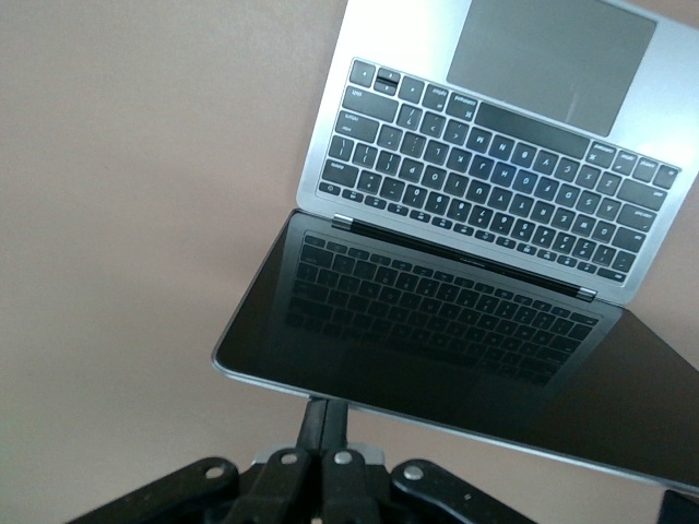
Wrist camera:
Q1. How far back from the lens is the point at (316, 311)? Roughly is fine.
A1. Approximately 0.20 m.

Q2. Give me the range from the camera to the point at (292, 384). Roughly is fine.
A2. Approximately 0.15 m.

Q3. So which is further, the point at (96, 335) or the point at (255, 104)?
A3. The point at (96, 335).

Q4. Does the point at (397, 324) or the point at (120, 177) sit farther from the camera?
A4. It's the point at (120, 177).

